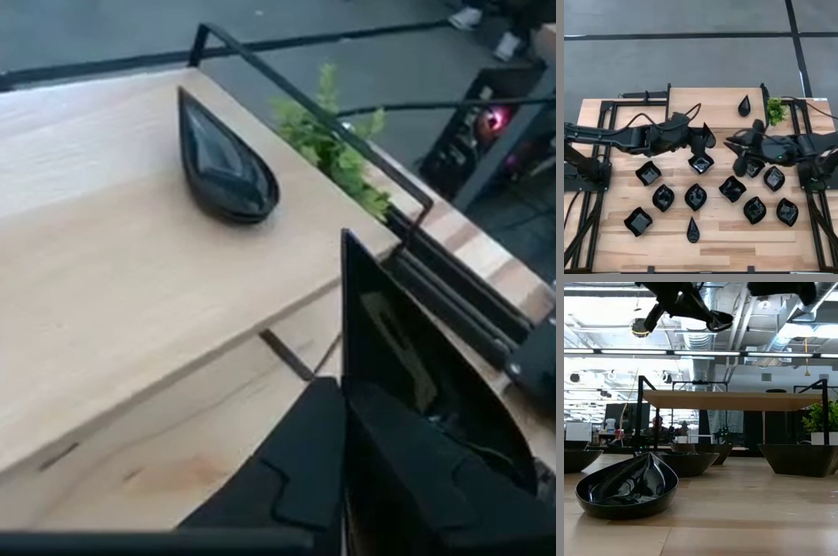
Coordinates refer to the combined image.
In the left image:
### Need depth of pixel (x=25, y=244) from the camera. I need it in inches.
11

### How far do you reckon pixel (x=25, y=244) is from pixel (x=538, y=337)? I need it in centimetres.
45

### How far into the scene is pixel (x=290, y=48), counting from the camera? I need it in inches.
130

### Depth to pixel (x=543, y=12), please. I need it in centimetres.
405

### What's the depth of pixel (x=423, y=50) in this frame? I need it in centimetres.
393

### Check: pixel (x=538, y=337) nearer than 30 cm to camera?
no

